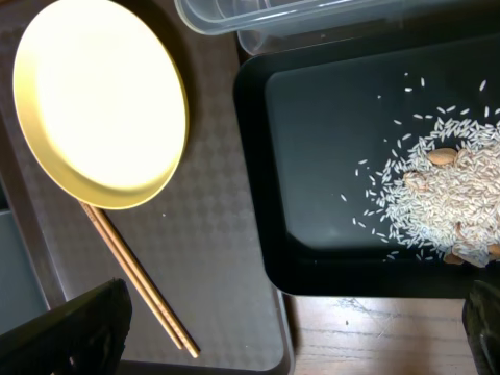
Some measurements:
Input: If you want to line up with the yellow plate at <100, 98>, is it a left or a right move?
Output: Left
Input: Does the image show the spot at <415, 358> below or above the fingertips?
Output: Below
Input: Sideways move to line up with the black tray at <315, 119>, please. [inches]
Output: 0.7 inches right
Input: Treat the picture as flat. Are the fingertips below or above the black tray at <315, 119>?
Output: Below
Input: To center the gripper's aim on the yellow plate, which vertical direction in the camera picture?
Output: Up
